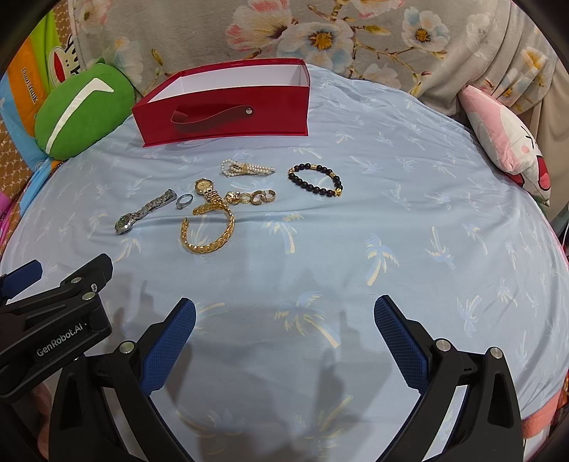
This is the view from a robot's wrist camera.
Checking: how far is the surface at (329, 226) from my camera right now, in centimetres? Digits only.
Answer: 22.4
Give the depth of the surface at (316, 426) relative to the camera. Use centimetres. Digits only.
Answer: 11.2
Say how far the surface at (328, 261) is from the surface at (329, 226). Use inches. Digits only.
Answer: 1.6
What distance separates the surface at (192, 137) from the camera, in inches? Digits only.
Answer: 13.8
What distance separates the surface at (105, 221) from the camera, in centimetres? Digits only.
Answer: 22.6
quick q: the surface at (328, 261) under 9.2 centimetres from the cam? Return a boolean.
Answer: false
